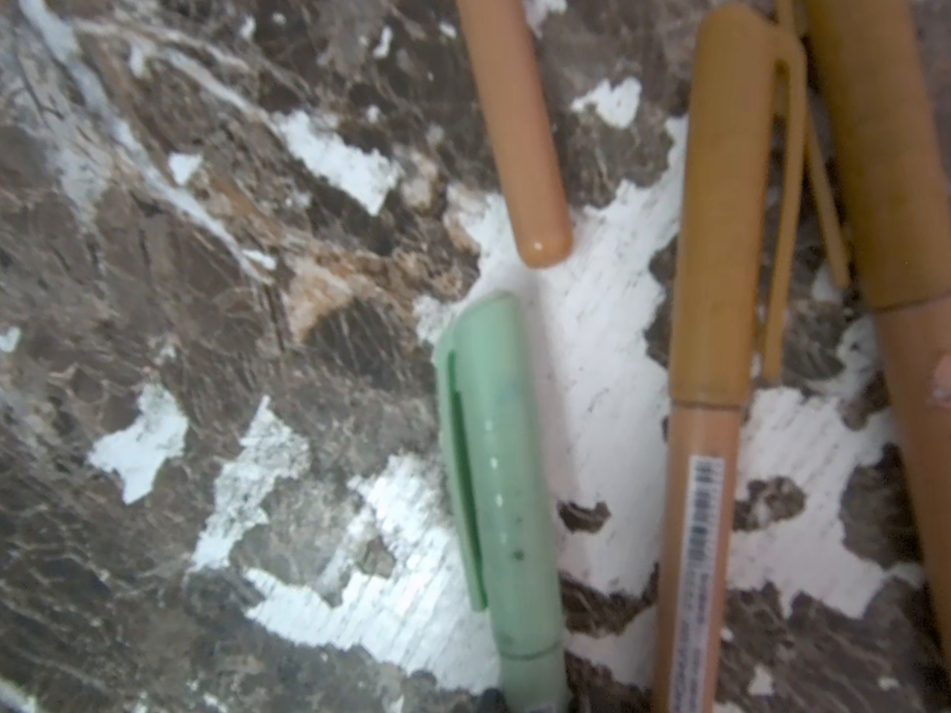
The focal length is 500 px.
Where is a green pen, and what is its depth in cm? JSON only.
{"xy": [500, 492], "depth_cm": 8.4}
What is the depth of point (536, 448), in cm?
8.6
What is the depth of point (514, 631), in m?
0.087
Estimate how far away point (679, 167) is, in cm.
9.0
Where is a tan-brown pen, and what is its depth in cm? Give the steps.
Position in the image: (535, 170)
Endpoints: (481, 107), (542, 94)
Size in pixels = sqrt((542 - 481)**2 + (107 - 94)**2) = 62 px
Actual size ~ 1.0 cm
Depth = focal length * actual size / size in pixels = 500 * 1.0 / 62 = 8.1 cm
